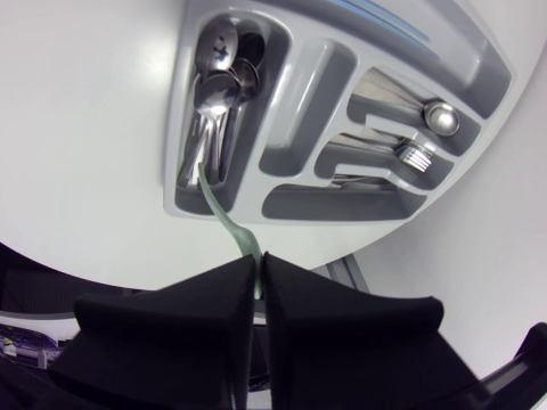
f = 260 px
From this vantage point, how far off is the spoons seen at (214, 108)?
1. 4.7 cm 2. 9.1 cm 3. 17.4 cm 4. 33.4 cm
3
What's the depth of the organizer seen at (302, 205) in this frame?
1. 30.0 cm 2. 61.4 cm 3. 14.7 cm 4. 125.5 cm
1
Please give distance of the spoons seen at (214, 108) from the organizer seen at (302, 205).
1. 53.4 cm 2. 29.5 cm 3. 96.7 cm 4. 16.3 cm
4
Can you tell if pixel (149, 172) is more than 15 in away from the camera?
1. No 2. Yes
1
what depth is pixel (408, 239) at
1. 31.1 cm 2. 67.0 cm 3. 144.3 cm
2
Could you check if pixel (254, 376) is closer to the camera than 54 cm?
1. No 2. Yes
1
